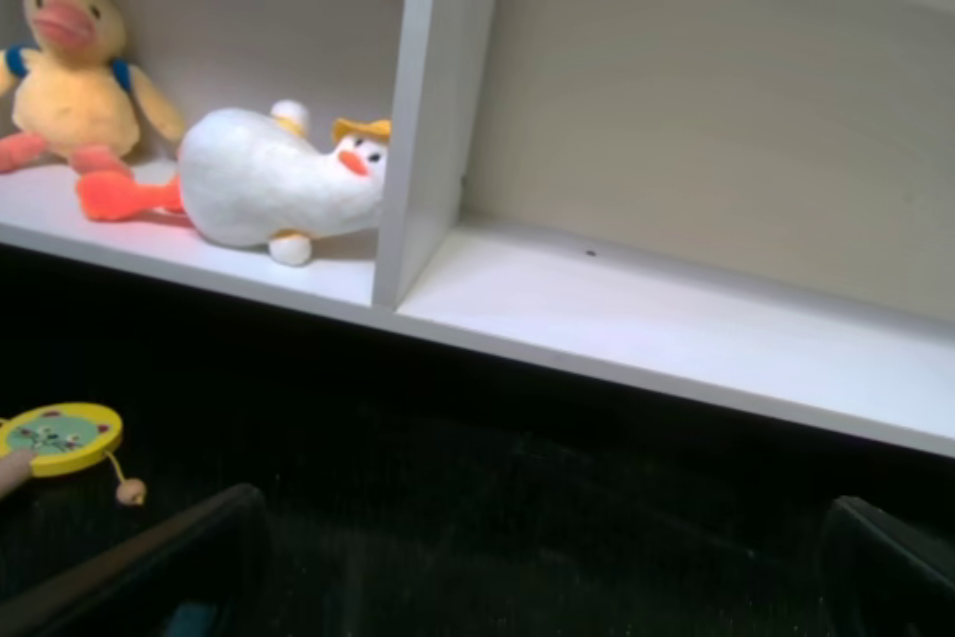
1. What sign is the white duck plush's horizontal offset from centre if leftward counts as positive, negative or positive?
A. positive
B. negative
A
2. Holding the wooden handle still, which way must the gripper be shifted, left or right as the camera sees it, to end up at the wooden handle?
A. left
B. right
A
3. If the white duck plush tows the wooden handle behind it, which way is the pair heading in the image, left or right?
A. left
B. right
B
